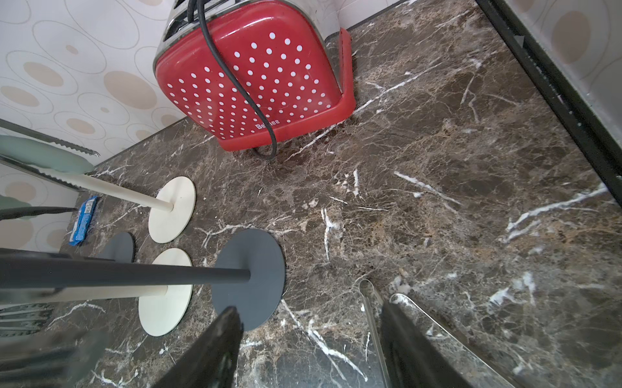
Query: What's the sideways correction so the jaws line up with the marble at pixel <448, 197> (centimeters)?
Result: right: 16.5
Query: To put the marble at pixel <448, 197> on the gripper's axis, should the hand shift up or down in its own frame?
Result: down
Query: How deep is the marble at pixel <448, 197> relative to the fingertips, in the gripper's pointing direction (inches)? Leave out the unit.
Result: 6.8
